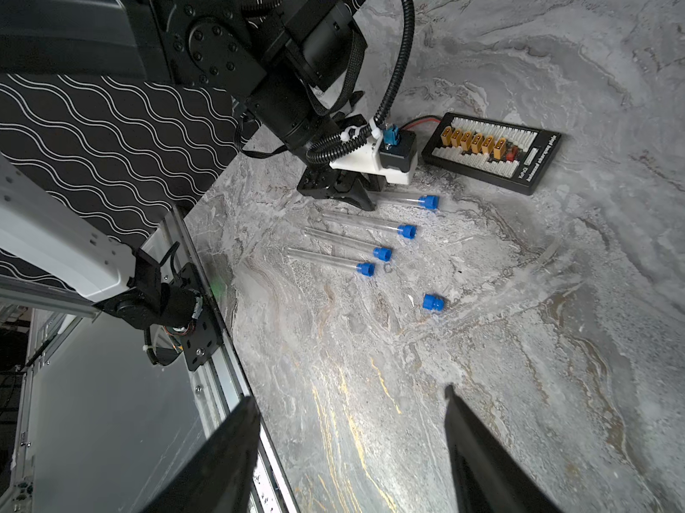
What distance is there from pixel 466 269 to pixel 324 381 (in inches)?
8.37

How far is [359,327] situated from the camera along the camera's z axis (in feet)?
1.188

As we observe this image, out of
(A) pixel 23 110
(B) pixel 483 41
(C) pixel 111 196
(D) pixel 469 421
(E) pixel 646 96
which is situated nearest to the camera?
(D) pixel 469 421

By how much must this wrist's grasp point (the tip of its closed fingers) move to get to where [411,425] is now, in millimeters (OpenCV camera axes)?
(66, 112, 198)

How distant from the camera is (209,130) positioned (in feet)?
2.192

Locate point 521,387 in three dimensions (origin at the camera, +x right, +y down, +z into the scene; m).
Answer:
(0.165, 0.112, 0.259)

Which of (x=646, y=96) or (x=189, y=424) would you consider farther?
(x=189, y=424)

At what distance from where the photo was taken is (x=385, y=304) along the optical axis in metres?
0.355

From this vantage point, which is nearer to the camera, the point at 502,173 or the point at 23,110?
the point at 502,173

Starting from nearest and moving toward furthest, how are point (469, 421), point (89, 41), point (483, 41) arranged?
point (469, 421), point (89, 41), point (483, 41)

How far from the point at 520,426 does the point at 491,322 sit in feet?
0.284

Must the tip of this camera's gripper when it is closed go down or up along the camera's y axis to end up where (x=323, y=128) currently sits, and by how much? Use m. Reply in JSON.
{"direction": "up", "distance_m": 0.184}

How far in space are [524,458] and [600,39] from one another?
1.503 feet

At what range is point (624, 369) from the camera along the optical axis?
0.748ft

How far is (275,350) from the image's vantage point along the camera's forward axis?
1.358 feet

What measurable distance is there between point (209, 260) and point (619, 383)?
599 millimetres

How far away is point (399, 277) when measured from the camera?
35.9 cm

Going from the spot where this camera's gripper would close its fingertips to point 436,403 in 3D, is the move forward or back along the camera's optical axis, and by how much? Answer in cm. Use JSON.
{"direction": "forward", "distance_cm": 19.4}

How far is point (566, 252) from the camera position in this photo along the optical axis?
0.278 meters

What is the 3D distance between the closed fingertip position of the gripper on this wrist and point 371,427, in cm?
25.1

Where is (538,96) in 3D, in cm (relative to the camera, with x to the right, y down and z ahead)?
(25.1, -19.1, 35.3)

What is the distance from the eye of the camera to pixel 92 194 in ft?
2.020

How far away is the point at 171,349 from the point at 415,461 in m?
0.444

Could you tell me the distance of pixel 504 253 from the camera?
1.005 ft

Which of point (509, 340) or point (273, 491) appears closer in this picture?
point (509, 340)

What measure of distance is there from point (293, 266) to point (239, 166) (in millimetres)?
317

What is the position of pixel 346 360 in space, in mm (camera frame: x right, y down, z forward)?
(6, 118, 355)
